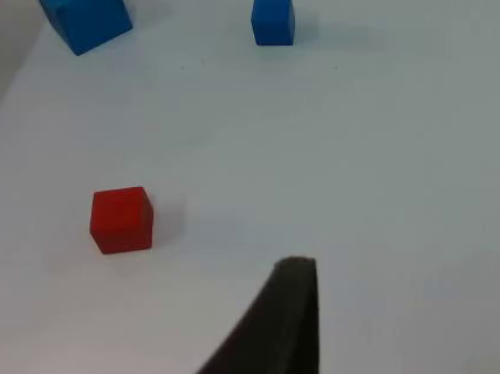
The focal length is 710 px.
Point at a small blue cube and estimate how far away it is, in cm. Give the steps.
Position in the image: (274, 20)
Edges: (251, 19), (294, 19)
Span in the image = 294 - 251 = 43 px
Actual span: about 3.3 cm
Depth = focal length * actual span / span in the image = 710 * 3.3 / 43 = 54.5 cm
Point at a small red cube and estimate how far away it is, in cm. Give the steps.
Position in the image: (122, 221)
Edges: (89, 224), (153, 216)
Span in the image = sqrt((153 - 89)^2 + (224 - 216)^2) = 64 px
Actual span: about 3.9 cm
Depth = focal length * actual span / span in the image = 710 * 3.9 / 64 = 43.3 cm
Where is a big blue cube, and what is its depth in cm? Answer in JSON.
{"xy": [82, 2], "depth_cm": 52.7}
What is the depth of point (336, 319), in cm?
41.0
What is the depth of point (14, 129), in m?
0.512
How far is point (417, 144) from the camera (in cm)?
49.0
